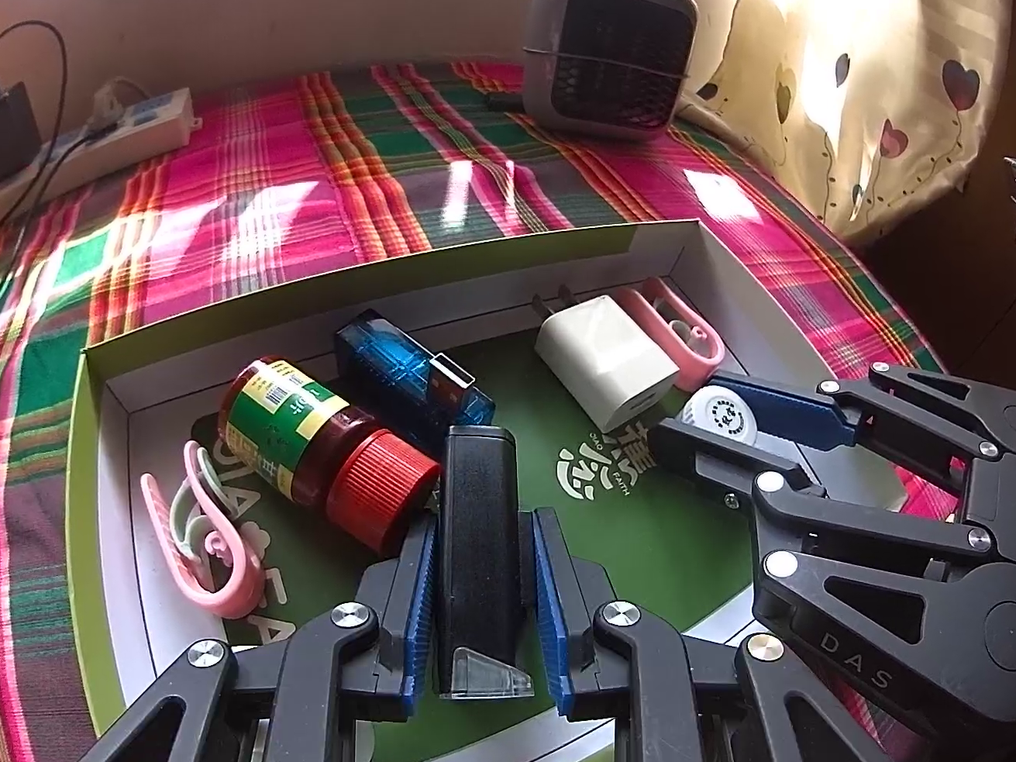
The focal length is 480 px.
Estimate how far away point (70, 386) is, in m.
0.14
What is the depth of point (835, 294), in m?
0.24
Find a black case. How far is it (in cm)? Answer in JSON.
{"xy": [478, 532], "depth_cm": 10.4}
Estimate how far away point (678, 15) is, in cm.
21.9
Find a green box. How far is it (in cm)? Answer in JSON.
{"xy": [116, 370], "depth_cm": 11.9}
